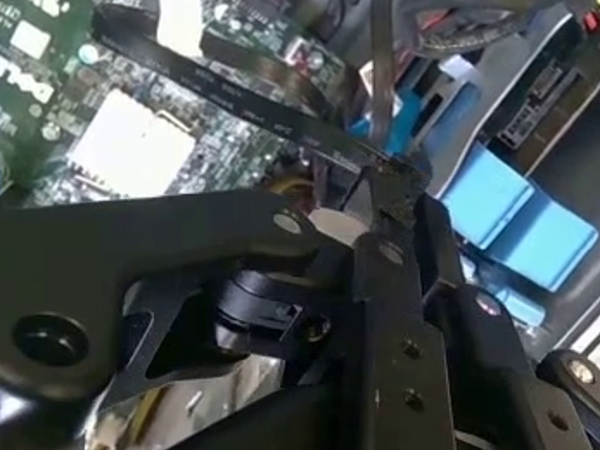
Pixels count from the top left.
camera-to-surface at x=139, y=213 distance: 3.8 in
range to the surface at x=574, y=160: 10.9 in
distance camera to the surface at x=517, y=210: 8.7 in
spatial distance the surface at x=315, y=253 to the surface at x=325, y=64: 9.0 in
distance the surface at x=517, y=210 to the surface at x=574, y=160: 2.9 in
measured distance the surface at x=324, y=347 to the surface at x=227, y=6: 9.6 in
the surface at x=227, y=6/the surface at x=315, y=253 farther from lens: the surface at x=227, y=6
